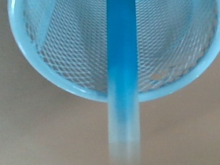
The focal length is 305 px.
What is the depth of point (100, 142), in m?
0.347
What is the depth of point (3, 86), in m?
0.280
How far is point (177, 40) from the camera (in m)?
0.169
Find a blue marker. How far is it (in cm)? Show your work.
Position in the image: (121, 48)
Edge pixels: (107, 47), (137, 47)
Size in pixels = 137 − 107 = 30 px
Physical size ≈ 1.4 cm
Depth = focal length × physical size ÷ size in pixels = 305 × 1.4 ÷ 30 = 14.2 cm
